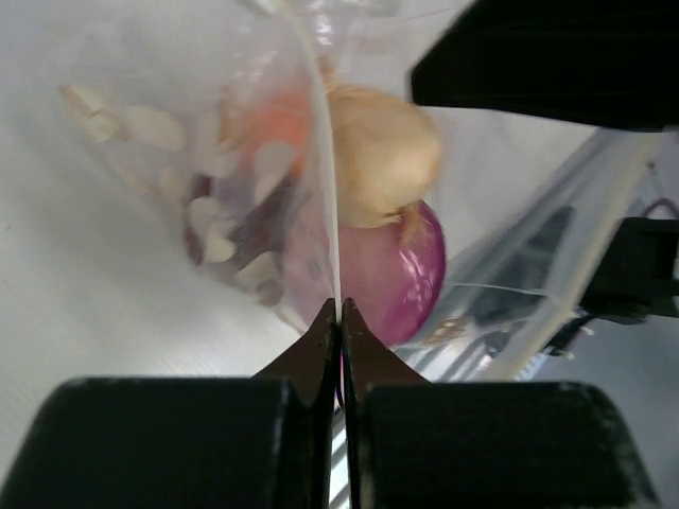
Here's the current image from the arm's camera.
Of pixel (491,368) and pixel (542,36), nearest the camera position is pixel (542,36).
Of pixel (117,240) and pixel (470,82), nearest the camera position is pixel (470,82).
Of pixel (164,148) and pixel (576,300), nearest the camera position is pixel (164,148).
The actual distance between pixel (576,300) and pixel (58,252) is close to 0.444 m.
